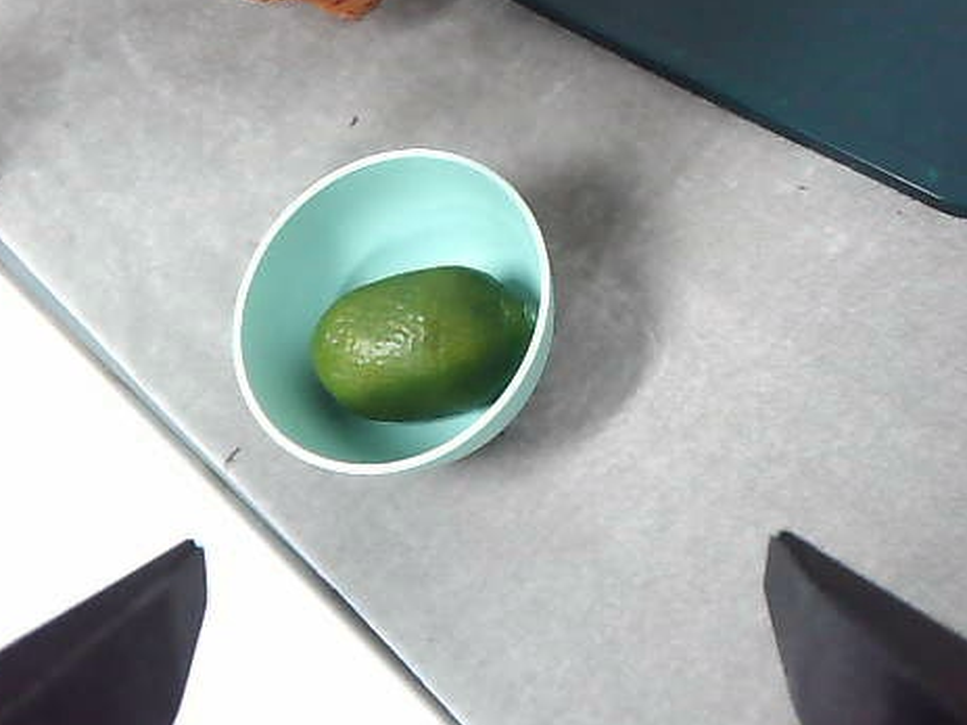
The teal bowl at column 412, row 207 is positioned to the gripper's left.
